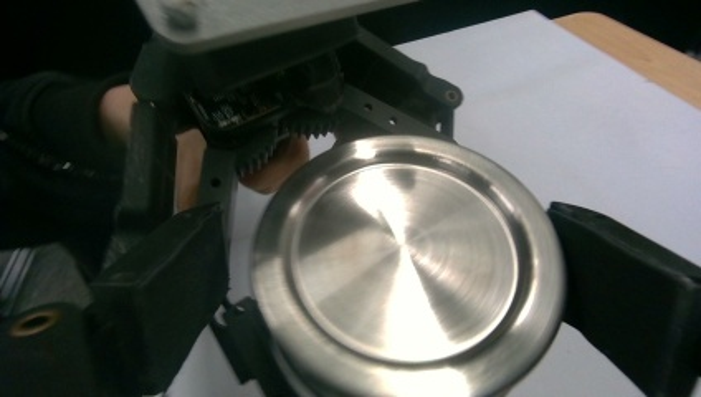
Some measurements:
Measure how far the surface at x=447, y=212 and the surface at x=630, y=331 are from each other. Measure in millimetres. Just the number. 40
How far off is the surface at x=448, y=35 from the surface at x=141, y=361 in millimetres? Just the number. 507
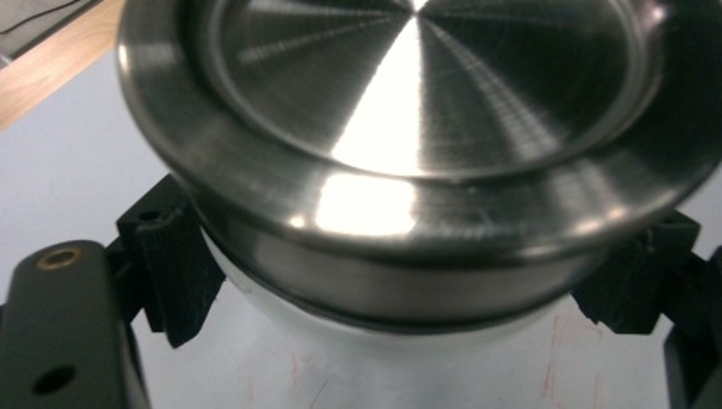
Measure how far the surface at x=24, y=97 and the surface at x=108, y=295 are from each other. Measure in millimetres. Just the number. 368
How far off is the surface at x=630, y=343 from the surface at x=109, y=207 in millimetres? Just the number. 315
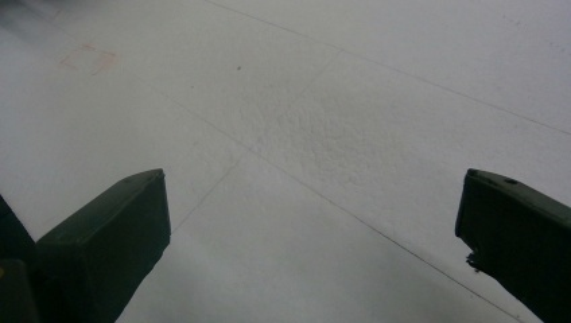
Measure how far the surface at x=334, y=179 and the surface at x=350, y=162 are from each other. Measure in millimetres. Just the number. 13
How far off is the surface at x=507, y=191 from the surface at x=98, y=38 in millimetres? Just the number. 295
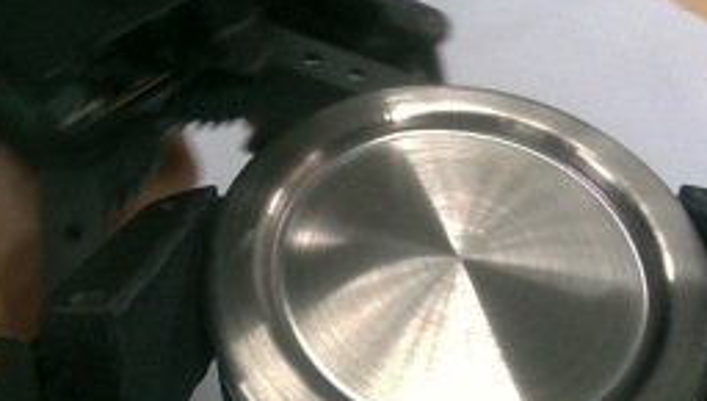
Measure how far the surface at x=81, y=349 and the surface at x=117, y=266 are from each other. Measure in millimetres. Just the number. 10
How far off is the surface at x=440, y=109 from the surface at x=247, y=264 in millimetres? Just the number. 37
